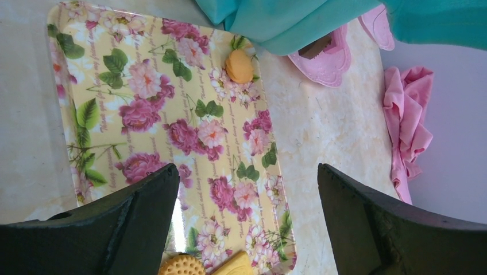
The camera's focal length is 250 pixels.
**How far laterally do the gripper fingers have to travel to be aligned with the floral tray at pixel [156, 109], in millimeters? A rough figure will do.**
85 left

**How far must I push the gripper forward so the fingertips line up with the teal cloth at pixel [283, 24], in millimeters? A rough figure will do.**
148

**Horizontally speaking, is the brown snack at pixel [239, 67] right of the tool tip? True or false?**
False

**For this image, determine the depth of the brown snack at pixel [239, 67]. Report lengths in millimeters. A rough figure will do.**
288

**State whether the teal cloth at pixel [283, 24] appears left or right of the gripper.**
right

